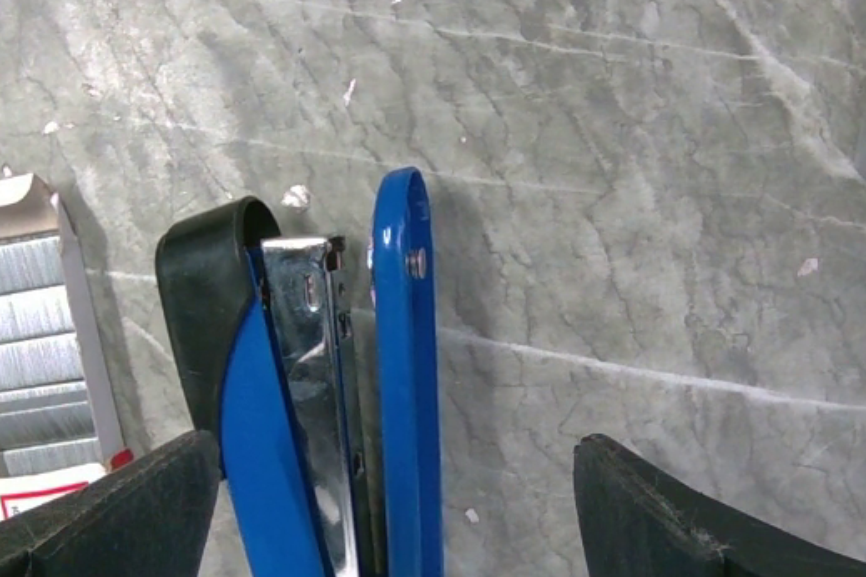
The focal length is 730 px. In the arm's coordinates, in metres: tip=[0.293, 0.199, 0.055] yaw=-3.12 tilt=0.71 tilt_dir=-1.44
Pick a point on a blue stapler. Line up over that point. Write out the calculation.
Blue stapler: pixel (327, 464)
Spot straight below the gripper: (401, 434)
Offset right in the image: about -0.019 m
Offset up in the image: about -0.012 m
Image right, in the arm's axes = (cos(yaw), sin(yaw)) = (cos(-3.12), sin(-3.12)) = (-1.000, -0.022)
Image up, in the arm's axes = (-sin(yaw), cos(yaw)) = (0.022, -1.000)
Move = offset right * image right + offset up * image up = -0.019 * (-1.000, -0.022) + (-0.012) * (0.022, -1.000) = (0.019, 0.012) m
Target = tip + move = (0.293, 0.199) + (0.019, 0.012) = (0.312, 0.211) m
Length of the move = sqrt(0.019^2 + 0.012^2) = 0.022 m
Lined up before the move (within 0.02 m)? 0.022 >= 0.02, so no
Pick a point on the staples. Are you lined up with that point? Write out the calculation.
Staples: pixel (27, 356)
Spot straight below the gripper: (401, 434)
Offset right in the image: about -0.105 m
Offset up in the image: about 0.011 m
Image right, in the arm's axes = (cos(yaw), sin(yaw)) = (cos(-3.12), sin(-3.12)) = (-1.000, -0.022)
Image up, in the arm's axes = (-sin(yaw), cos(yaw)) = (0.022, -1.000)
Move = offset right * image right + offset up * image up = -0.105 * (-1.000, -0.022) + 0.011 * (0.022, -1.000) = (0.105, -0.009) m
Target = tip + move = (0.293, 0.199) + (0.105, -0.009) = (0.398, 0.190) m
Length of the move = sqrt(0.105^2 + (-0.009)^2) = 0.105 m
Lined up (within 0.02 m)? 0.105 >= 0.02, so no
